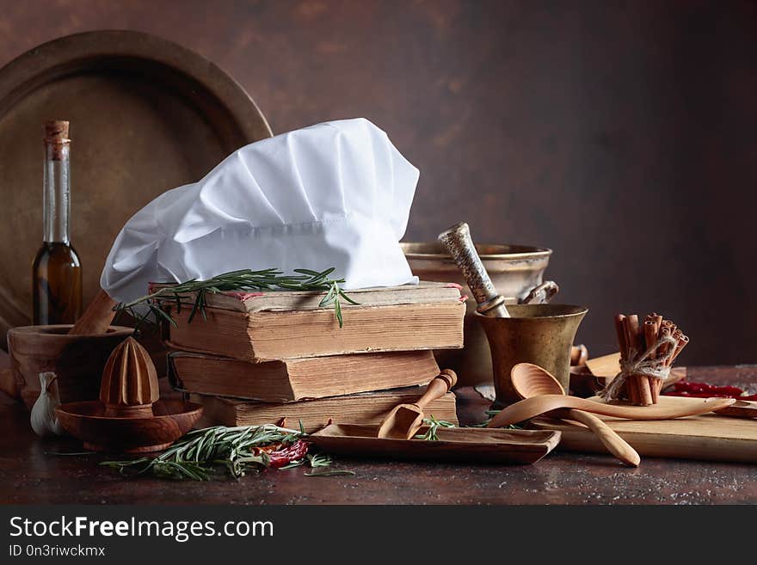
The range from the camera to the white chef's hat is 1.31 meters.
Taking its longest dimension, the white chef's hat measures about 0.29 meters.
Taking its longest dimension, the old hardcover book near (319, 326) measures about 0.26 meters.
